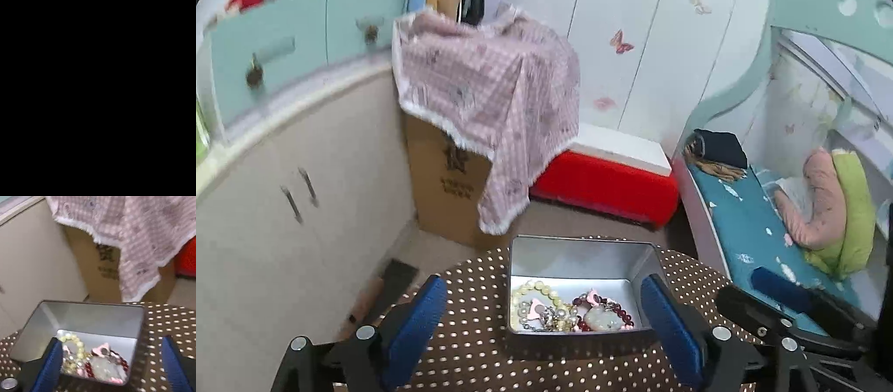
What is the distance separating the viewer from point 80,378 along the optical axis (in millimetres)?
181

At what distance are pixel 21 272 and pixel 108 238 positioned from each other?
41.8 centimetres

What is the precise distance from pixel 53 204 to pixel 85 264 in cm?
38.5

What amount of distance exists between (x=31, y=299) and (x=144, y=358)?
0.856 m

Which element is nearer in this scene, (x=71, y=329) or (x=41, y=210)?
(x=71, y=329)

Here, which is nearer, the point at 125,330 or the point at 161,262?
the point at 125,330

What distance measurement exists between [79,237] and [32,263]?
26.5cm

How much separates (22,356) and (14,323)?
76.1 cm

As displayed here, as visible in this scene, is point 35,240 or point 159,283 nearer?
point 35,240

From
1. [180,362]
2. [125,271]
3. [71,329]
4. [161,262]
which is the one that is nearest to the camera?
[180,362]

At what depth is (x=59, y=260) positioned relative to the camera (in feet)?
3.572

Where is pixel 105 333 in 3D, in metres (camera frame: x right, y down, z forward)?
(0.011, 0.054, 0.283)

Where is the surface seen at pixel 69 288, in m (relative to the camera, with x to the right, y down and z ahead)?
(-0.164, -0.032, 1.207)

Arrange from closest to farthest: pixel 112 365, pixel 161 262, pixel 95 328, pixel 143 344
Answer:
pixel 143 344, pixel 112 365, pixel 95 328, pixel 161 262

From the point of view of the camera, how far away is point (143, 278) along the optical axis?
0.814 metres

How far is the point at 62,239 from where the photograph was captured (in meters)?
1.062

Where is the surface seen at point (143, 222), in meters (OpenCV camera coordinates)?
(0.169, -0.267, 0.741)

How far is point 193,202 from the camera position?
101.2cm

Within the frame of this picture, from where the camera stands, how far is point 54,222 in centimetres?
98.8

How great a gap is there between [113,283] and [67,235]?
35.7cm

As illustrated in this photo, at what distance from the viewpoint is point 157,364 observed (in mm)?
239

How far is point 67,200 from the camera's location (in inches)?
34.18

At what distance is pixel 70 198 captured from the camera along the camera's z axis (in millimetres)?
853
